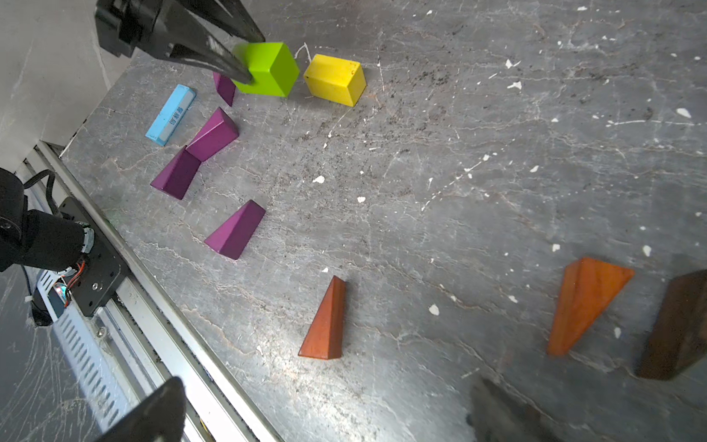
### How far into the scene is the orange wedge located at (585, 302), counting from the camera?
18.1cm

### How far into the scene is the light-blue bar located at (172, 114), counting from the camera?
38.6cm

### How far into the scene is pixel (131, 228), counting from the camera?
35.3cm

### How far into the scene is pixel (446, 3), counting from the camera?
33.2cm

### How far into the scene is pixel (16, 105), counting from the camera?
45.8cm

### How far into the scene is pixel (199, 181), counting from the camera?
34.7cm

